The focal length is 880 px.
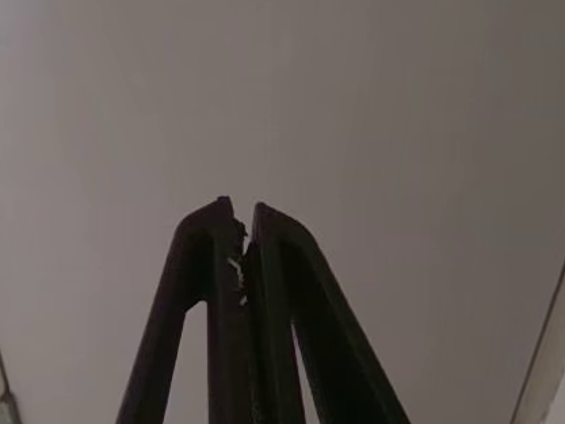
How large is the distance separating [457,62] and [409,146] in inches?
4.17

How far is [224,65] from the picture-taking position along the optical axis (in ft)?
2.951

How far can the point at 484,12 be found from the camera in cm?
88.9

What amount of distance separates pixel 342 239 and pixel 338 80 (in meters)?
0.210

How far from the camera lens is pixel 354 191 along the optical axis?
1013mm

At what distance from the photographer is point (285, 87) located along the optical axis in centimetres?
91.9

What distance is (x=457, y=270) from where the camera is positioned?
1.107 metres

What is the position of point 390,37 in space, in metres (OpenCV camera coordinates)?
(0.103, -0.170, 0.895)

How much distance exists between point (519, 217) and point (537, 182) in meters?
0.051

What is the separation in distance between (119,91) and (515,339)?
629mm

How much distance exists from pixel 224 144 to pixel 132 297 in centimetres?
25.2

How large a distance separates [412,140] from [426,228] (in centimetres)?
13.1

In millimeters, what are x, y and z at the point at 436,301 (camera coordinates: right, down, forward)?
(192, 114, 1139)

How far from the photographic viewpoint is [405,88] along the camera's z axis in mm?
935

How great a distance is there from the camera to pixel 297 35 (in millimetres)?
885

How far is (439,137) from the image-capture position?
3.202 feet

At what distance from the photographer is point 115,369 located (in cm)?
116.8

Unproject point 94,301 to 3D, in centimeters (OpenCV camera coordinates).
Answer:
(-23.8, 11.3, 109.1)
